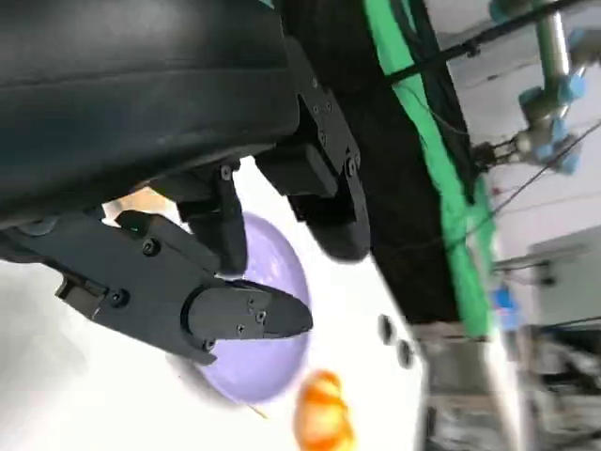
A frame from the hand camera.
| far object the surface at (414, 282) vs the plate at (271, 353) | The surface at (414, 282) |
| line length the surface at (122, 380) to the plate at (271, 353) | 16.2 cm |
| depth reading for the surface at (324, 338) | 51.4 cm |
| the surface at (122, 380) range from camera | 28.0 cm |
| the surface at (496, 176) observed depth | 174.2 cm |
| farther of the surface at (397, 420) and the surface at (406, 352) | The surface at (406, 352) |
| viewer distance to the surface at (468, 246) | 101.0 cm |
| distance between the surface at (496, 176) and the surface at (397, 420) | 146.3 cm |
